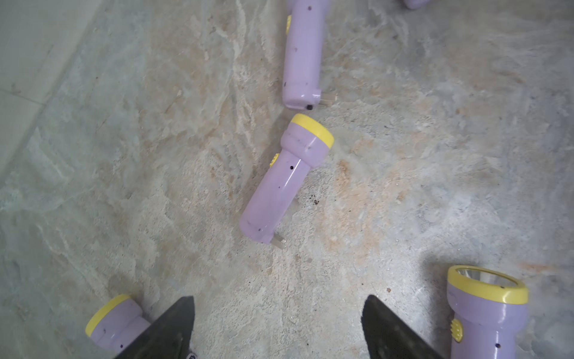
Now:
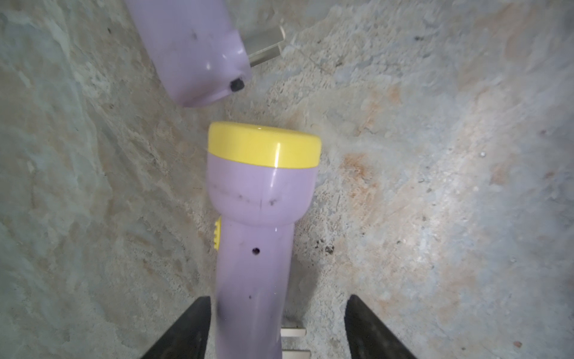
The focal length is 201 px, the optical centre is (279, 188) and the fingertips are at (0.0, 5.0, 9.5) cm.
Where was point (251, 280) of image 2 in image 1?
[283, 182]
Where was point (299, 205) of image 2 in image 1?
[317, 160]
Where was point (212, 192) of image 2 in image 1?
[284, 136]
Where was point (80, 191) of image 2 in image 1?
[199, 117]
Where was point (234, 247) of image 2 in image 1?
[283, 162]
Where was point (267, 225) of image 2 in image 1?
[302, 158]
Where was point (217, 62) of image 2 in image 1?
[308, 96]
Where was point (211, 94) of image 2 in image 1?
[297, 105]
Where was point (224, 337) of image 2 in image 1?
[257, 206]
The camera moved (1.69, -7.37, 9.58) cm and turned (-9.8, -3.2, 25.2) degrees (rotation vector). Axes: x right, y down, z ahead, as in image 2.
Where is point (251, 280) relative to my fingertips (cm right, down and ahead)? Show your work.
Match in image 1: (283, 182)
Lens distortion: small
With the camera's turn undone = (283, 182) rotated by (9.8, 3.2, -25.2) degrees = (284, 144)
Disparity in y = 144 - 280 = -136 px
Pixels from centre = 144 - 188 = -44 px
Depth = (focal length · move down - pixels from centre · move ahead) / disparity = (201 · (-7.37) - (-44) · 9.58) / (-136) = (-1481.37 - (-421.52)) / (-136) = -1059.85 / (-136) = 7.8 cm
Right of the camera ≈ -1.1 cm
Down from the camera ≈ 3.3 cm
From the fingertips = (right, down, depth) - fingertips = (-1.1, 3.3, 7.8) - (0.0, 5.0, 9.5) = (-1.1, -1.7, -1.7) cm
Between the fingers? no
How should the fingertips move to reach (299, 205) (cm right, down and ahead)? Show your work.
Match in image 1: (317, 160)
Lens distortion: small
With the camera's turn undone = (317, 160) rotated by (9.8, 3.2, -25.2) degrees = (306, 107)
Disparity in y = 107 - 205 = -98 px
Pixels from centre = 107 - 188 = -81 px
Depth = (focal length · move down - pixels from centre · move ahead) / disparity = (201 · (-7.37) - (-81) · 9.58) / (-98) = (-1481.37 - (-775.98)) / (-98) = -705.39 / (-98) = 7.2 cm
Right of the camera = (x - centre x) · depth / focal length = (299 - 279) · 7.2 / 201 = 0.7 cm
Down from the camera = (y - centre y) · depth / focal length = (205 - 188) · 7.2 / 201 = 0.6 cm
From the fingertips = (right, down, depth) - fingertips = (0.7, 0.6, 7.2) - (0.0, 5.0, 9.5) = (0.7, -4.4, -2.3) cm
Between the fingers? no
